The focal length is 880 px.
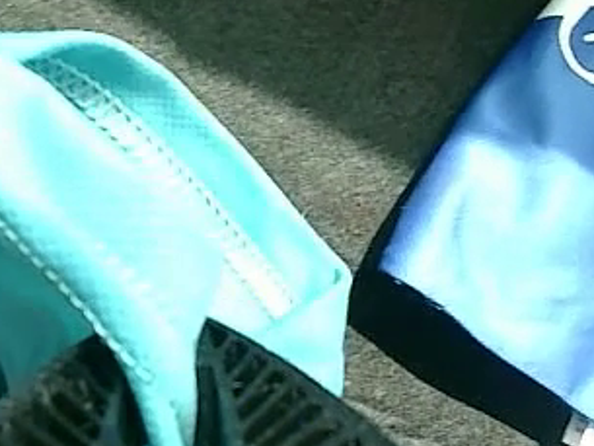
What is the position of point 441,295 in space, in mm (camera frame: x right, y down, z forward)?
(43, 22, 268)

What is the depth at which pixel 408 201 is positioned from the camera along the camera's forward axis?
28.2 cm

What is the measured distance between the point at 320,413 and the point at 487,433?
0.220m

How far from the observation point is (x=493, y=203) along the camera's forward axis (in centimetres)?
28.0

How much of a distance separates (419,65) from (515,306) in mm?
91

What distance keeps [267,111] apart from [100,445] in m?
0.204

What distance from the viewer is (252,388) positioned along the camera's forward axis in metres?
0.118

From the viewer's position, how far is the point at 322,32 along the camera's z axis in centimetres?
30.3

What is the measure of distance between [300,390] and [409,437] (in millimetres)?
202

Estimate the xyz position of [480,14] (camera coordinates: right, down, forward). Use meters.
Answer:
(0.065, -0.074, 0.316)

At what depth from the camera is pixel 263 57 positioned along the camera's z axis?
0.298 meters

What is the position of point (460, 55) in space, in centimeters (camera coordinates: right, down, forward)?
(5.8, -5.9, 31.4)

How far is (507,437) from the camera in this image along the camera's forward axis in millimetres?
318

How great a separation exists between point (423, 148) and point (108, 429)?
21.9 cm

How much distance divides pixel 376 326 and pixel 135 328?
0.622 ft

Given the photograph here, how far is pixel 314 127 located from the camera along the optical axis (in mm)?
302

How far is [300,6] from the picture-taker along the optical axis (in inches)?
11.86

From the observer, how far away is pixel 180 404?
126mm
